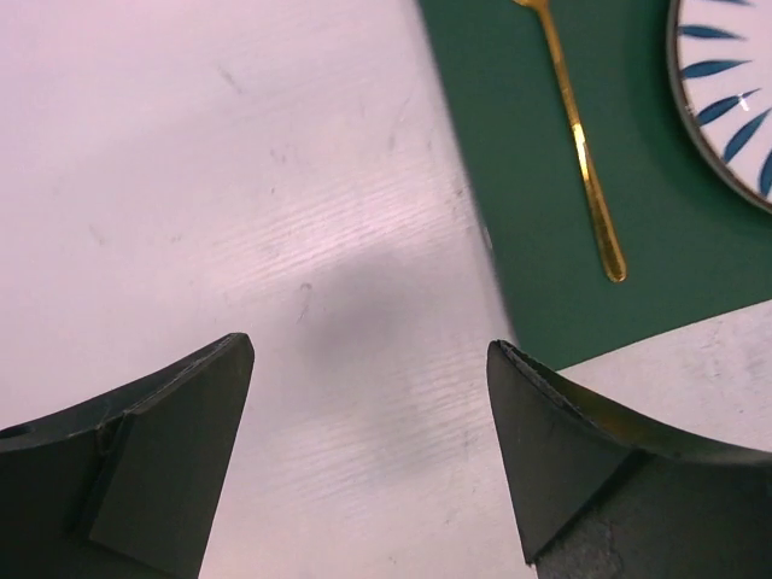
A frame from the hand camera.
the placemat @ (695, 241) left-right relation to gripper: right
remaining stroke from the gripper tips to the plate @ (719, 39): 18.5 cm
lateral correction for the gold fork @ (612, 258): right: 12.9 cm
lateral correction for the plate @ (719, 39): right
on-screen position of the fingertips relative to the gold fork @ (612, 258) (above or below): below
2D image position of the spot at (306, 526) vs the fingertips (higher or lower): lower
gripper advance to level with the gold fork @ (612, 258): 10.0 cm
